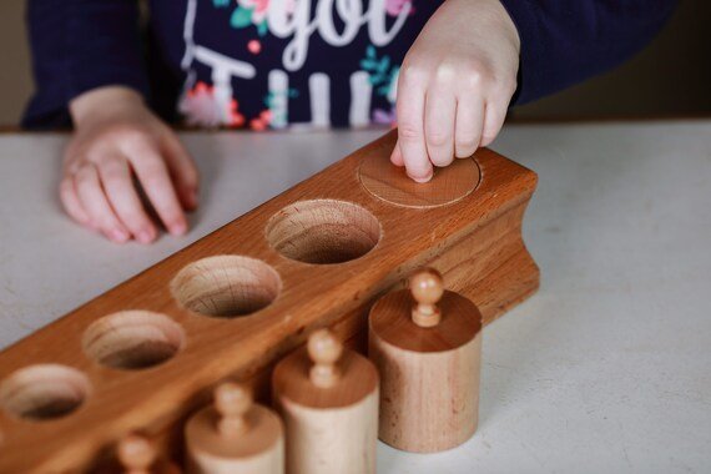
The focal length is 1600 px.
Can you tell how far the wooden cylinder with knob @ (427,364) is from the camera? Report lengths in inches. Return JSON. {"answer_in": 24.8}
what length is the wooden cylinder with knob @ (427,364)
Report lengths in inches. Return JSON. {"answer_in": 2.9}
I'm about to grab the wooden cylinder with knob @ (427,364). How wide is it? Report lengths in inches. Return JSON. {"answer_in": 1.7}
